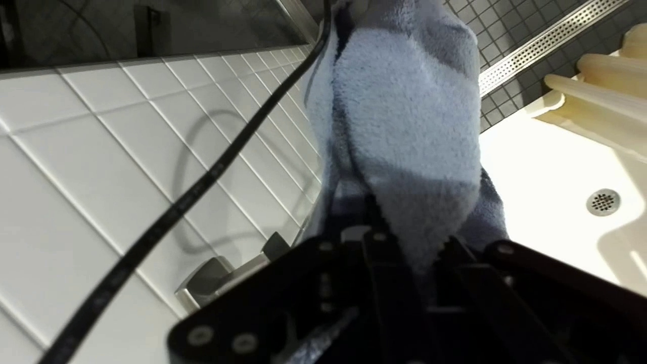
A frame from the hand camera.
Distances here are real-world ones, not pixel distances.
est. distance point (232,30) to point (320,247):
148 centimetres
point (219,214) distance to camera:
38 centimetres
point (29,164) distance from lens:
25 centimetres
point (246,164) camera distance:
47 centimetres
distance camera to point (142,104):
37 centimetres
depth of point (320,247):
12 centimetres
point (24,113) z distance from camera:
27 centimetres
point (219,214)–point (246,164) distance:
11 centimetres
